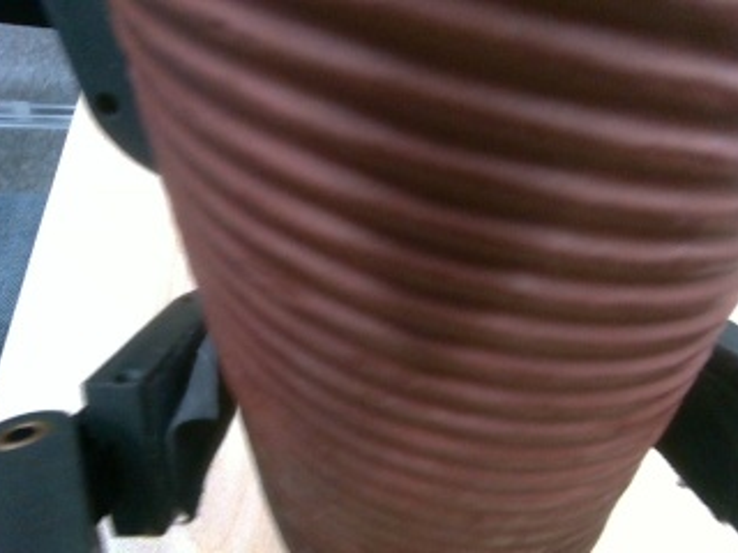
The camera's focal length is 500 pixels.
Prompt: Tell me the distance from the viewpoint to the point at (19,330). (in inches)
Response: Maybe 6 in.

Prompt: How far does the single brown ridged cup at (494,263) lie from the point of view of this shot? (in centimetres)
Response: About 4 cm from the camera.

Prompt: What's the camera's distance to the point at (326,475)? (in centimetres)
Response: It's 6 cm away.

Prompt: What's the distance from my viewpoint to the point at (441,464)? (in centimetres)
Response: It's 6 cm away.

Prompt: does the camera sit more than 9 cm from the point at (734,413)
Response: No

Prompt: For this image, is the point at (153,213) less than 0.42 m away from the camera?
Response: Yes

